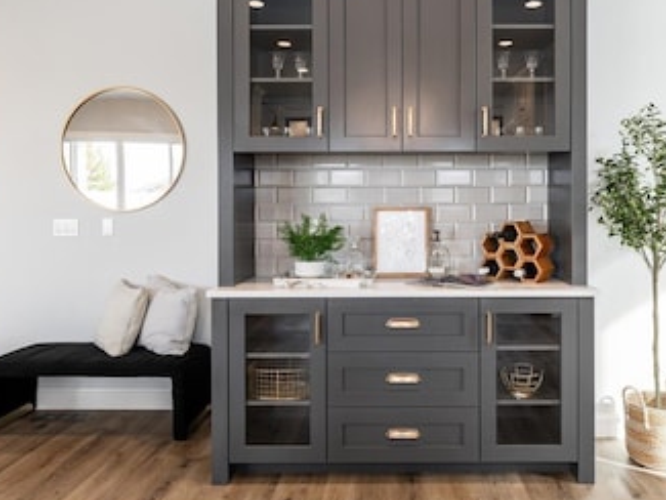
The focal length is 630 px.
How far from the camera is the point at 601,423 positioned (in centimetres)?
337

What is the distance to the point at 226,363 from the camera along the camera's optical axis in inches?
117

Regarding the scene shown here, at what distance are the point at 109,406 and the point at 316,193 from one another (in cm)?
199

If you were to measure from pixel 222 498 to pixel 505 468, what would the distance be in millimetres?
1300

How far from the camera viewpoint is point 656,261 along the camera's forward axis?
2983 millimetres

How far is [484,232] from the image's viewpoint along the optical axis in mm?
3416

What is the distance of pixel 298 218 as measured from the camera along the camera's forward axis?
11.6 ft

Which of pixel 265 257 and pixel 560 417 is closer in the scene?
pixel 560 417

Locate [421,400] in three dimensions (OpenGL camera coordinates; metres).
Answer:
(0.41, -0.68, -2.89)

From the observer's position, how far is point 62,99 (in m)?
4.15

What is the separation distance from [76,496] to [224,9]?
231 centimetres

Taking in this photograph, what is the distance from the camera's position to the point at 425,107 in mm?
2957

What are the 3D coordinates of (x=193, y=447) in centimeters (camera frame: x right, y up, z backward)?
(-73, -105, -354)

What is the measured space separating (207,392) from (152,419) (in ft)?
1.23

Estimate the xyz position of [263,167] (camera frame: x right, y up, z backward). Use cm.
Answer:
(-37, 47, -354)

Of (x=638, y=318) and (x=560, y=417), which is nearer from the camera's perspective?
(x=560, y=417)

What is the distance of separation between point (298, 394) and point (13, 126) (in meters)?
2.65

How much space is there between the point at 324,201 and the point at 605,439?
2014 mm

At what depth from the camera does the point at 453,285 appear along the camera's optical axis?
9.57 feet

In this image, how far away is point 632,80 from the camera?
3298mm

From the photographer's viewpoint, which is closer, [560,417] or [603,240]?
[560,417]
